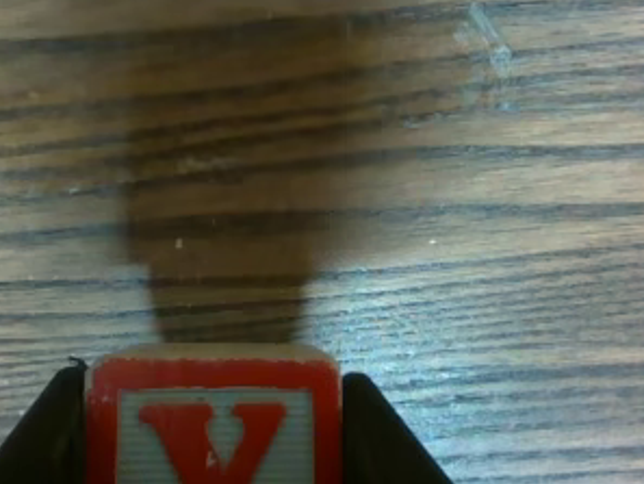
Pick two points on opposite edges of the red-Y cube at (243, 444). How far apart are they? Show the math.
Actual size ≈ 2.9 cm
Edge pixels: (87, 444), (339, 444)
Size in the image = 339 - 87 = 252 px
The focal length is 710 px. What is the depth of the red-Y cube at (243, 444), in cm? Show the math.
Depth = focal length · actual size / size in the image = 710 · 2.9 / 252 = 8.2 cm
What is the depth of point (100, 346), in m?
0.123
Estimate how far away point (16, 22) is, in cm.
10.9
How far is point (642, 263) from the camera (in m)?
0.114
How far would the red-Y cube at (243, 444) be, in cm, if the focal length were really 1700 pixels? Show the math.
Depth = focal length · actual size / size in the image = 1700 · 2.9 / 252 = 19.6 cm
